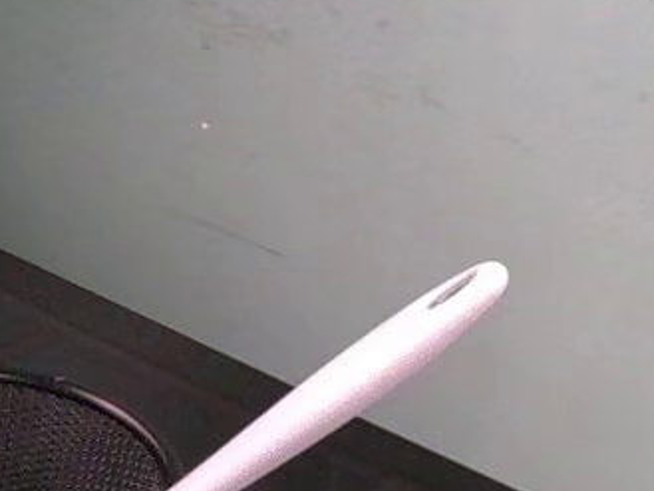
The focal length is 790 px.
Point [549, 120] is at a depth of 66cm.
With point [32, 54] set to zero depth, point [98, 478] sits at -57cm.
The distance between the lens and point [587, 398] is 71cm.
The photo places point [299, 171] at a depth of 73cm.
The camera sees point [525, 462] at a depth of 74cm.
